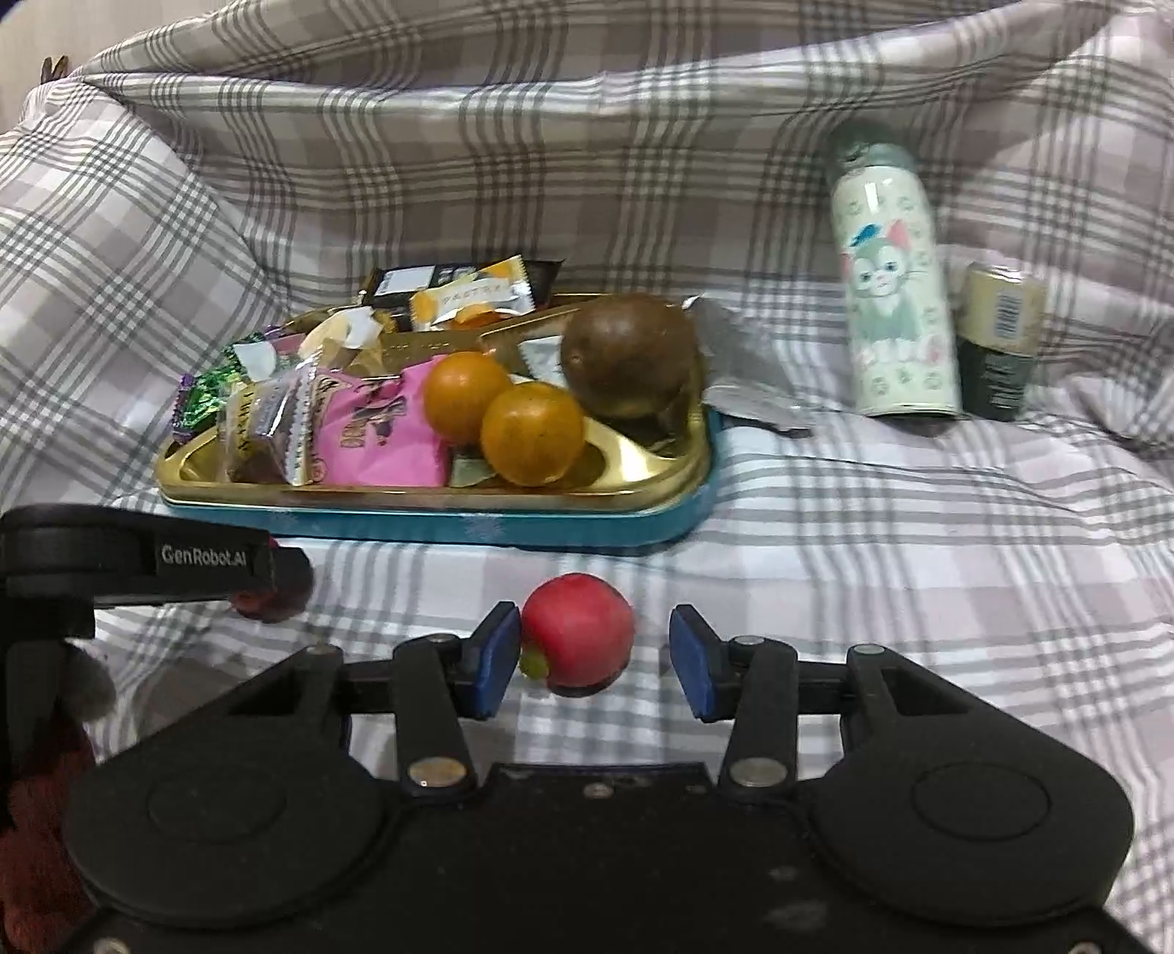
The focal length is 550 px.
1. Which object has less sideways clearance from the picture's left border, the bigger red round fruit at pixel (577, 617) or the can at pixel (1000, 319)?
The bigger red round fruit
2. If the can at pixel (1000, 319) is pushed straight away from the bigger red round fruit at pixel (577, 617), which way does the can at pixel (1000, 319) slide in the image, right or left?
Right
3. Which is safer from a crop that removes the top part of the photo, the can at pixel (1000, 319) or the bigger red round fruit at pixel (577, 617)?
The bigger red round fruit
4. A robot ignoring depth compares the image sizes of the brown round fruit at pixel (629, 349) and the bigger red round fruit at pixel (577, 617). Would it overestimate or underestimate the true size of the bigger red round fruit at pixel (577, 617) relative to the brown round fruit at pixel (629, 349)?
Overestimate
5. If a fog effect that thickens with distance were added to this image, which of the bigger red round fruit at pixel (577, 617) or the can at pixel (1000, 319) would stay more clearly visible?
The bigger red round fruit
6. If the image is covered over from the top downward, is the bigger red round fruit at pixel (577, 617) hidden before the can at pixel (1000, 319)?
No
